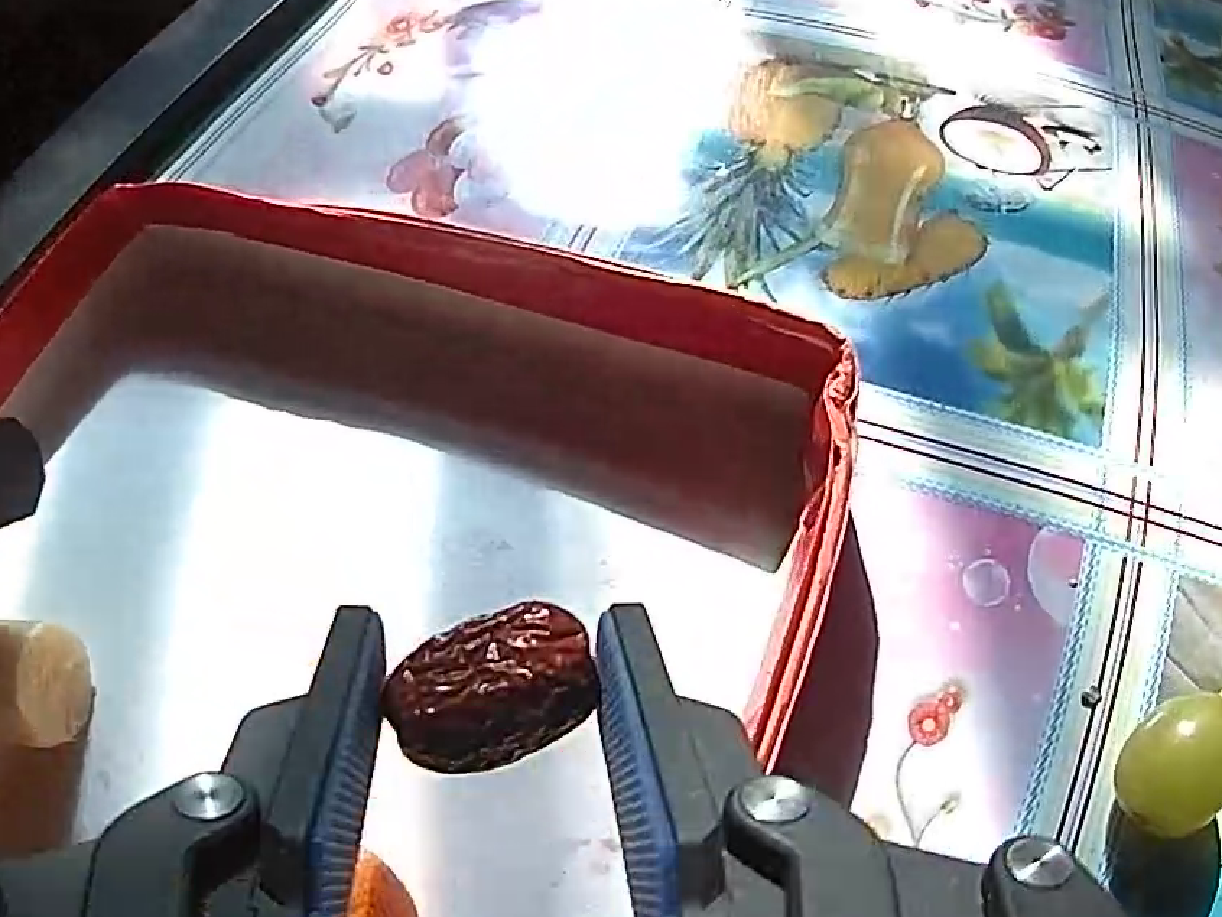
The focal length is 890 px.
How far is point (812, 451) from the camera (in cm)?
15.4
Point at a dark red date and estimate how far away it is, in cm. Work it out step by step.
Location: (490, 688)
Endpoints: (396, 736), (589, 644)
Size in the image = √((589 - 396)² + (736 - 644)²) = 214 px
Actual size ≈ 2.8 cm
Distance = focal length × actual size / size in the image = 890 × 2.8 / 214 = 11.6 cm
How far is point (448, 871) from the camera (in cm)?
13.9
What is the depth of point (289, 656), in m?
0.169
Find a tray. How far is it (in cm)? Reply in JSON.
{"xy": [824, 442], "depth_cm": 14.4}
